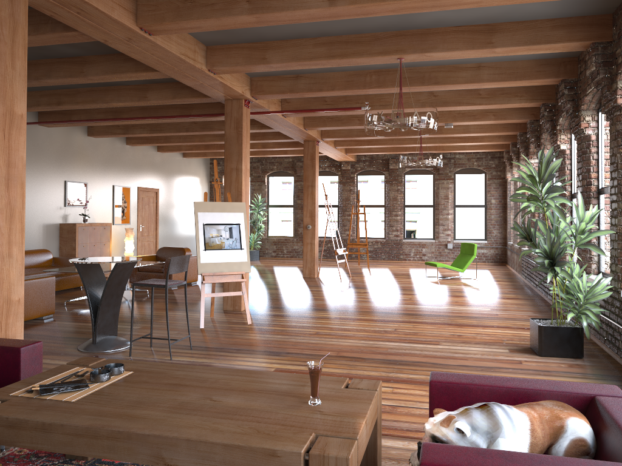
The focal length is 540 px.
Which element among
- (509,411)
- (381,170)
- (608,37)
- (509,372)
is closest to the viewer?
(509,411)

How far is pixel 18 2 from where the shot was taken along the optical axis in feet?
12.3

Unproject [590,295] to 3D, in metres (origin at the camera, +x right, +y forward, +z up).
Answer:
(2.69, 5.19, -0.85)

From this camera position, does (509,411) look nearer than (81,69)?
Yes

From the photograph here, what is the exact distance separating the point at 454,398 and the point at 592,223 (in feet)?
11.1

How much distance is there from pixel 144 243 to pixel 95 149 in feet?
9.98

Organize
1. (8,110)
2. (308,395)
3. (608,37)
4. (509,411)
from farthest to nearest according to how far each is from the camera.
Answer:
(608,37) > (8,110) > (308,395) > (509,411)

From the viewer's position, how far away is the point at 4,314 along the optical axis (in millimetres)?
3626

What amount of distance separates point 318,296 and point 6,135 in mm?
6374

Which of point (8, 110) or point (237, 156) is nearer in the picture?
point (8, 110)

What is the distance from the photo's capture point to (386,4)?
4416mm

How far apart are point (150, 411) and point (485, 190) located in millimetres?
14901

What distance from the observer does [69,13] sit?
454 cm

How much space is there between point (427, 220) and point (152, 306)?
11.9 metres

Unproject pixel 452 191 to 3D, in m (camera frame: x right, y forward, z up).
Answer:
(4.21, 16.06, 0.50)

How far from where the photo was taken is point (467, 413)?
212 centimetres

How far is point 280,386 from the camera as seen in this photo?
261cm

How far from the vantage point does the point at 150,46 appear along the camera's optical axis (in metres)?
5.41

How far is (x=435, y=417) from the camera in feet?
7.16

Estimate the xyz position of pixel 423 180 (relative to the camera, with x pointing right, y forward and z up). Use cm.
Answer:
(342, 1641, 84)

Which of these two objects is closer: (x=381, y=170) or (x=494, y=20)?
(x=494, y=20)

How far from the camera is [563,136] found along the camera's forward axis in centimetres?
797

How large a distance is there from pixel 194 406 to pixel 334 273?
35.0ft
